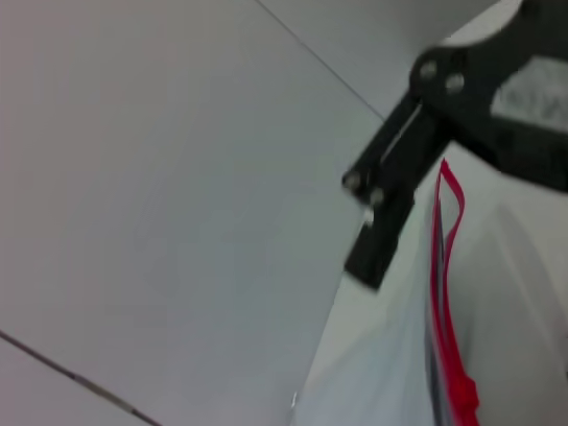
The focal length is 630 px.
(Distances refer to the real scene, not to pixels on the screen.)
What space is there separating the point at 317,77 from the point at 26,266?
330mm

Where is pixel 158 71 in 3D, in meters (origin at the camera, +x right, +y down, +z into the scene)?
(-0.099, -0.112, 0.509)

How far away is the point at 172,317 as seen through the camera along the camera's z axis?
1.512 feet

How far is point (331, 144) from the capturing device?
60.8 centimetres

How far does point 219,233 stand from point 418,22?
37.6 cm

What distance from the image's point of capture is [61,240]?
42.8 centimetres

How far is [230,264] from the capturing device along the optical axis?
1.655ft

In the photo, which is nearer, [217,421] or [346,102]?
[217,421]

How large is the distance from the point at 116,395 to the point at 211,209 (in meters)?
0.16

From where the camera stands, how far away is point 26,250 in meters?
0.41

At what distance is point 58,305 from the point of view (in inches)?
16.35

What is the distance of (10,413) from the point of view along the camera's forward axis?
37.8 centimetres

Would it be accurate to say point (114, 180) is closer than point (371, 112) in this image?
Yes

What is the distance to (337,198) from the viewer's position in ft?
1.96

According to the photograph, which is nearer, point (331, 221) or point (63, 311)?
point (63, 311)

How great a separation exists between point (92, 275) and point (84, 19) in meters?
0.19

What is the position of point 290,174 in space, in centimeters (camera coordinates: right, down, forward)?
(0.6, -3.4, 56.8)

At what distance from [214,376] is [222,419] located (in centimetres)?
3.1

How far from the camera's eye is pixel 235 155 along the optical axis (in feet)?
1.76

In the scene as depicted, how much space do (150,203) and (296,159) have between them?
0.505 ft

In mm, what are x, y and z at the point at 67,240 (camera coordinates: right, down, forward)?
(-145, 19, 431)
